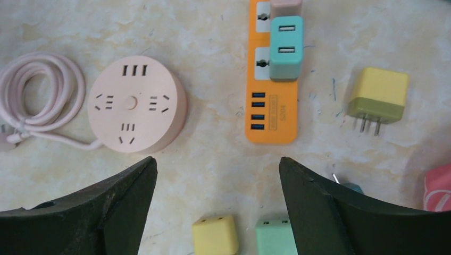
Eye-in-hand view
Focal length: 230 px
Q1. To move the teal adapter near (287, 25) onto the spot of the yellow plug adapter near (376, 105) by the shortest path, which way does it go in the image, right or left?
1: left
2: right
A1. 2

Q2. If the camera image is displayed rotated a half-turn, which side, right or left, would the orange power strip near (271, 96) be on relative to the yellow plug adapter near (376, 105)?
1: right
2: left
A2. 1

